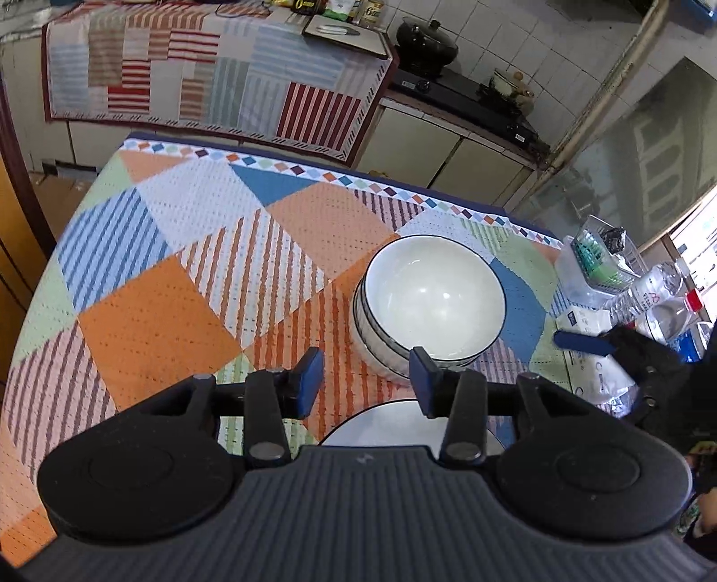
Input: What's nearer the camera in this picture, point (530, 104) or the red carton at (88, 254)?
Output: Can't see any red carton
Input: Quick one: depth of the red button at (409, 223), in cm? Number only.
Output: Red button not found
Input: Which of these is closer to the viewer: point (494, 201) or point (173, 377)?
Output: point (173, 377)
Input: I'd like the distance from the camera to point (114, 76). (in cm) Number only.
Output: 78.2
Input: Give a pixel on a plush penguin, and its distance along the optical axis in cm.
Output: Not found
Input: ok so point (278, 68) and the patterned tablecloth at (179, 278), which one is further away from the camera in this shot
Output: point (278, 68)
